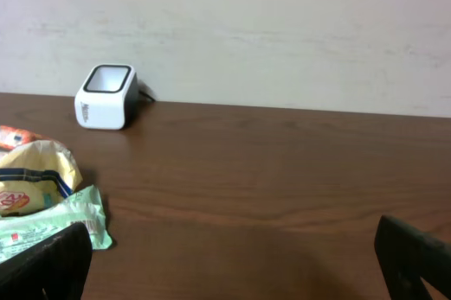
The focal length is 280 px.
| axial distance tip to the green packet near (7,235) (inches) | 4.9 |
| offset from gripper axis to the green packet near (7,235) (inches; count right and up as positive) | -8.0, -4.4 |
